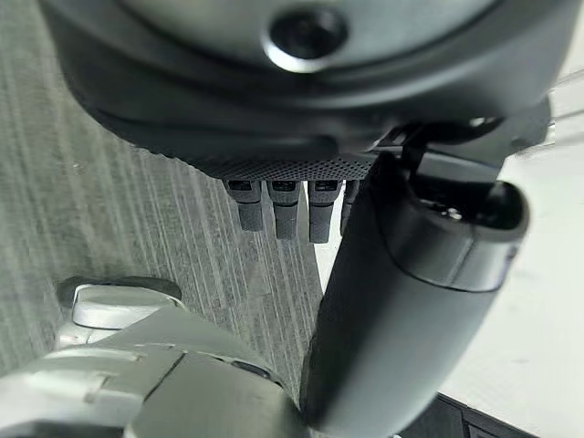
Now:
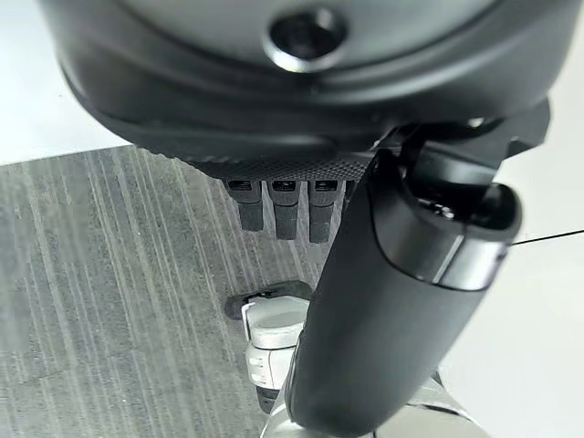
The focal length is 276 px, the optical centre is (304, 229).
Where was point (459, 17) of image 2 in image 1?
on the gripper
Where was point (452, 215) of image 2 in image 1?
on the gripper
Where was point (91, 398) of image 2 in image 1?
out of view
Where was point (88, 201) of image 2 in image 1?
out of view
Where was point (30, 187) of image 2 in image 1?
out of view
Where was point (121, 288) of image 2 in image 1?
out of view
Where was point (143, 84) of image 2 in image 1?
on the gripper
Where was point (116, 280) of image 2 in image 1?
out of view
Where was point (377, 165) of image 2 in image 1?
on the gripper
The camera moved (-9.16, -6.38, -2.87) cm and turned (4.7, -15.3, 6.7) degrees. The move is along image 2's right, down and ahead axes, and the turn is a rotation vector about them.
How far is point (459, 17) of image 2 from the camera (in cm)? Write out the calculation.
Match in image 1: it moves with the camera, so can't triangulate
Depth by eye: about 3.9 cm
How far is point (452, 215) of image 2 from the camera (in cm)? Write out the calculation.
Match in image 1: it moves with the camera, so can't triangulate
Depth by eye: about 5.8 cm
